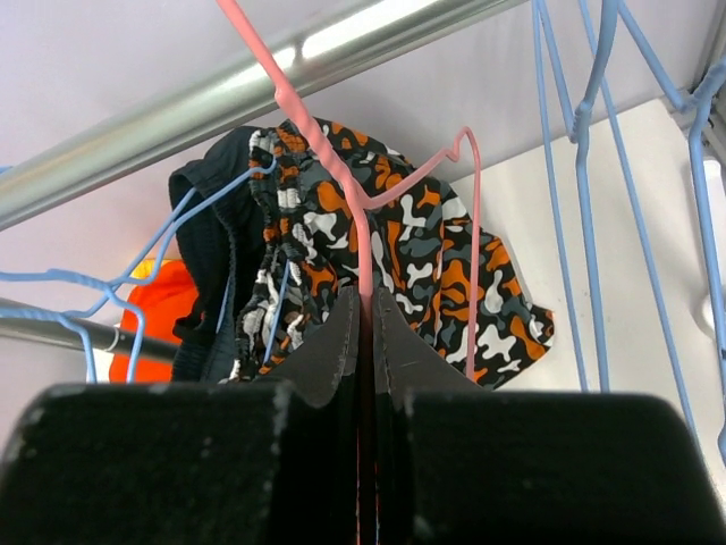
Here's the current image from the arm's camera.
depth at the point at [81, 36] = 381 mm.
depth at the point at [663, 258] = 532 mm.
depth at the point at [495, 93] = 523 mm.
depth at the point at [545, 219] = 611 mm.
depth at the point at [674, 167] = 563 mm.
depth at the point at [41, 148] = 478 mm.
